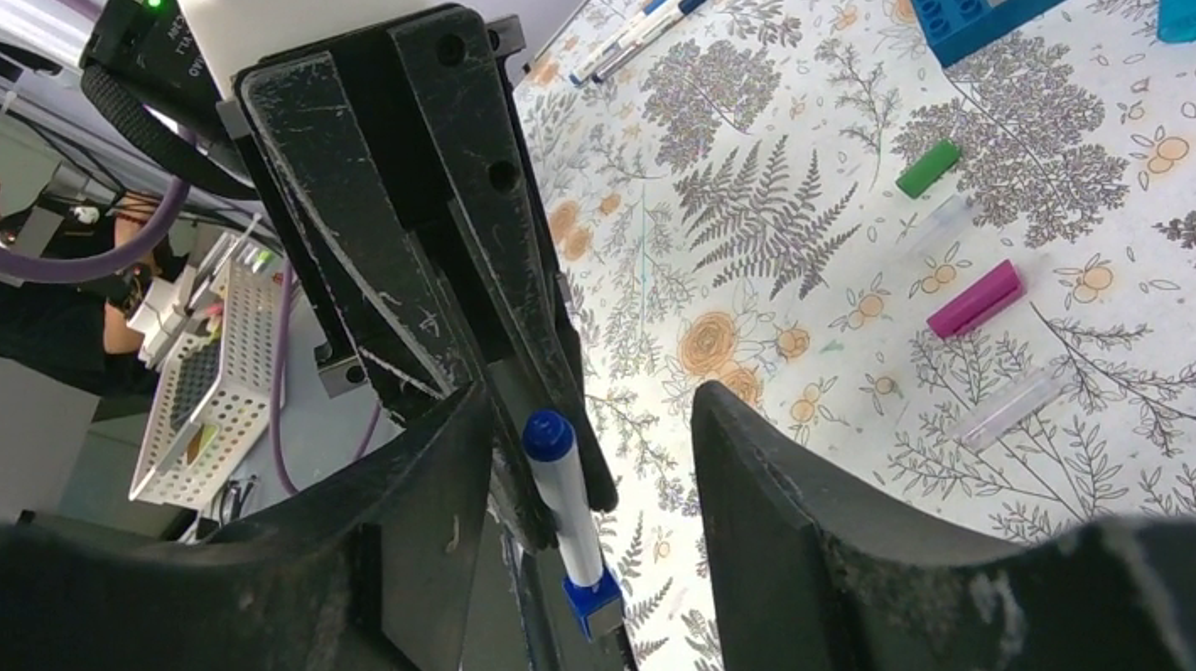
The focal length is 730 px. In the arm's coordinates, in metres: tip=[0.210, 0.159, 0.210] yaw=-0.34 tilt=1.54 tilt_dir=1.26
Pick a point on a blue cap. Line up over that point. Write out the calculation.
Blue cap: pixel (545, 429)
Spot straight below the gripper: (980, 597)
Gap right in the picture ≈ -0.001 m
Gap up in the picture ≈ -0.013 m (as if seen from straight overhead; perspective puts the point's pixel above the landing spot)
Picture right, in the arm's axes = (cos(yaw), sin(yaw)) = (cos(-0.34), sin(-0.34)) = (0.943, -0.333)
Picture up, in the arm's axes = (-sin(yaw), cos(yaw)) = (0.333, 0.943)
Move = gap right * picture right + gap up * picture up = -0.001 * (0.943, -0.333) + (-0.013) * (0.333, 0.943) = (-0.005, -0.012) m
New position = tip + move = (0.210, 0.159) + (-0.005, -0.012) = (0.205, 0.147) m
Length of the move = sqrt((-0.005)^2 + (-0.012)^2) = 0.013 m
Lined up before moving (within 0.02 m)? 0.013 < 0.02, so yes
